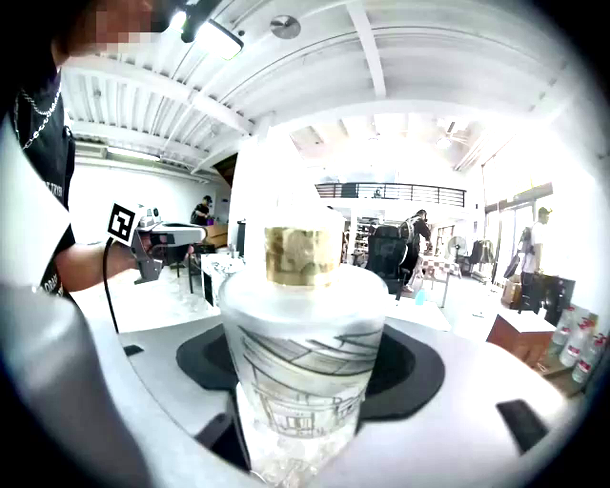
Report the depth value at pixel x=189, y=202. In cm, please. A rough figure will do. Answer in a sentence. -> The distance between the camera and pixel x=189, y=202 comes out to 386 cm.
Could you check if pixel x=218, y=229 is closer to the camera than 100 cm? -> no
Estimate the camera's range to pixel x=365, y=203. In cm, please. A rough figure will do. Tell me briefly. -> Pixel x=365, y=203 has a depth from the camera of 662 cm.
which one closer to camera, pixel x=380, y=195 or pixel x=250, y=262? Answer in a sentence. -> Of pixel x=380, y=195 and pixel x=250, y=262, the lower depth value goes to pixel x=250, y=262.
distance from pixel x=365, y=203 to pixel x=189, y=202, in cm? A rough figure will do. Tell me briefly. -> The distance from pixel x=365, y=203 to pixel x=189, y=202 is 730 cm.
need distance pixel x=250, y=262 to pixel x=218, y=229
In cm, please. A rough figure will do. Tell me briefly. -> The distance separating pixel x=250, y=262 and pixel x=218, y=229 is roughly 139 cm.
